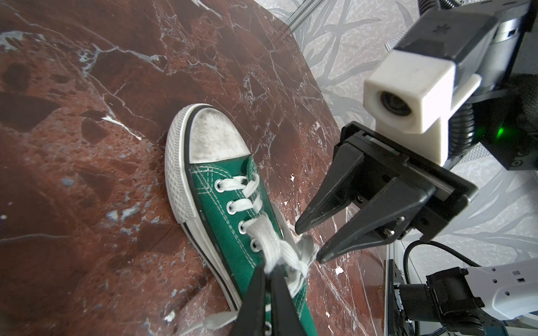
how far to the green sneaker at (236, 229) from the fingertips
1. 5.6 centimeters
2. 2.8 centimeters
1
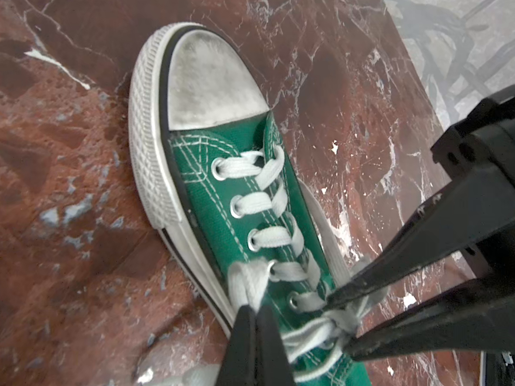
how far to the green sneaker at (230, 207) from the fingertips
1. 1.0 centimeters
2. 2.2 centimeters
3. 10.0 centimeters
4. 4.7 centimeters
4
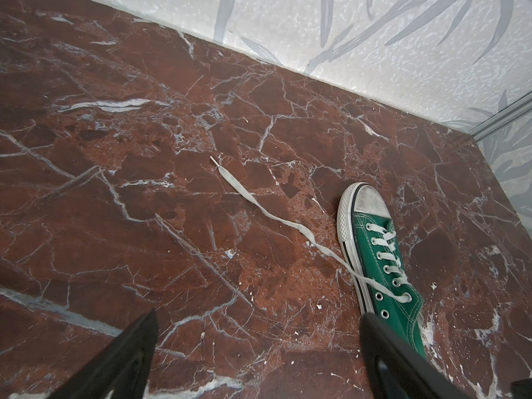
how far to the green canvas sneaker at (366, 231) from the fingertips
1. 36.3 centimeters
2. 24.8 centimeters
2
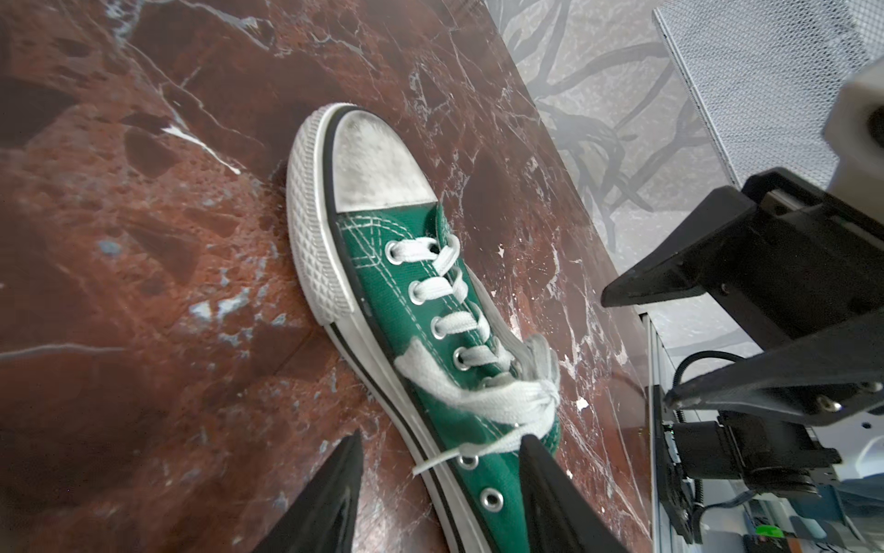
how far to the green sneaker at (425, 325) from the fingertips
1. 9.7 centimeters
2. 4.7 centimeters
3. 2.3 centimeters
2
